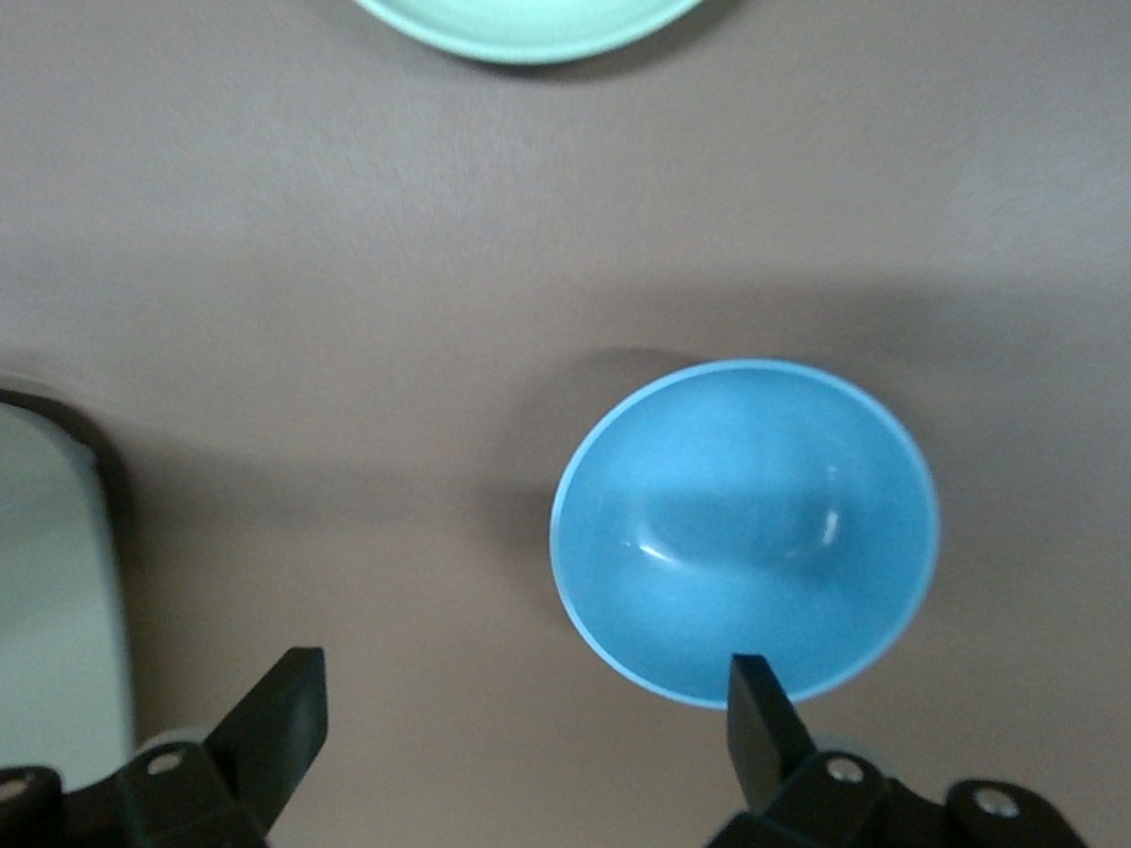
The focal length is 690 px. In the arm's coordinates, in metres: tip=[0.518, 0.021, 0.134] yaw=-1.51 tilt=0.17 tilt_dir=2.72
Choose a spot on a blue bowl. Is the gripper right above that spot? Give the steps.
Blue bowl: pixel (748, 511)
Spot straight below the gripper: (566, 524)
Error right in the picture ~ 0.076 m
Error up in the picture ~ -0.006 m
Picture right, in the arm's axes = (cos(yaw), sin(yaw)) = (cos(-1.51), sin(-1.51)) = (0.061, -0.998)
Picture up, in the arm's axes = (-sin(yaw), cos(yaw)) = (0.998, 0.061)
Move = error right * picture right + error up * picture up = 0.076 * (0.061, -0.998) + (-0.006) * (0.998, 0.061) = (-0.001, -0.076) m
Goal = tip + move = (0.518, 0.021) + (-0.001, -0.076) = (0.517, -0.055) m
Length of the move = sqrt((-0.001)**2 + (-0.076)**2) = 0.076 m
Lined up (within 0.02 m)? 0.076 >= 0.02, so no
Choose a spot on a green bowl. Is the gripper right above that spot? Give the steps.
Green bowl: pixel (488, 30)
Spot straight below the gripper: (566, 524)
Error right in the picture ~ -0.025 m
Error up in the picture ~ 0.181 m
Picture right, in the arm's axes = (cos(yaw), sin(yaw)) = (cos(-1.51), sin(-1.51)) = (0.061, -0.998)
Picture up, in the arm's axes = (-sin(yaw), cos(yaw)) = (0.998, 0.061)
Move = error right * picture right + error up * picture up = -0.025 * (0.061, -0.998) + 0.181 * (0.998, 0.061) = (0.179, 0.036) m
Goal = tip + move = (0.518, 0.021) + (0.179, 0.036) = (0.697, 0.057) m
Length of the move = sqrt(0.179**2 + 0.036**2) = 0.183 m
Lined up (within 0.02 m)? 0.183 >= 0.02, so no
